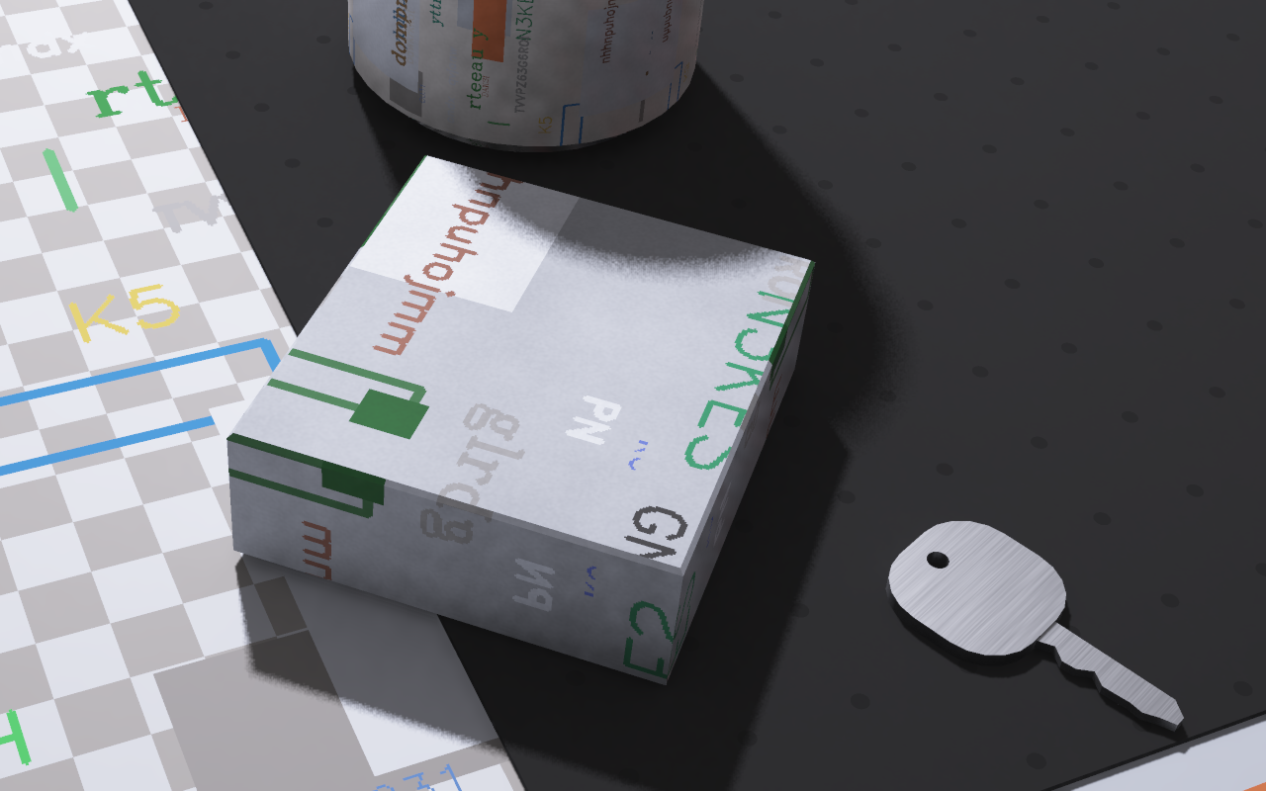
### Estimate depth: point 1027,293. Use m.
approximately 0.419 m

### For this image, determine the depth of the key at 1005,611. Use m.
approximately 0.350 m

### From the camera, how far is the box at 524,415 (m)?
approximately 0.338 m

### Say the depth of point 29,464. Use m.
approximately 0.360 m

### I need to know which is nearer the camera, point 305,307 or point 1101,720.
point 1101,720

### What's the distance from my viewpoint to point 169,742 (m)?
approximately 0.320 m

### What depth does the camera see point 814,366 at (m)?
approximately 0.397 m

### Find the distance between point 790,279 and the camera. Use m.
approximately 0.371 m

